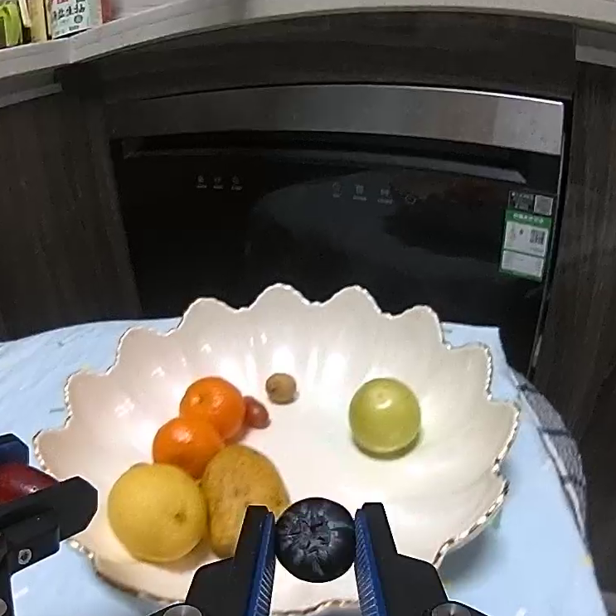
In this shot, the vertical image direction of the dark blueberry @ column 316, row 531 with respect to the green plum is down.
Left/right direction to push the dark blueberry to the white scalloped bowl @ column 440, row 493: right.
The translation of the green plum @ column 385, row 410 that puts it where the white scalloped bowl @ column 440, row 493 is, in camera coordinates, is 3.0 centimeters right, 4.8 centimeters down and 2.6 centimeters back.
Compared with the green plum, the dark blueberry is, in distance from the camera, closer.
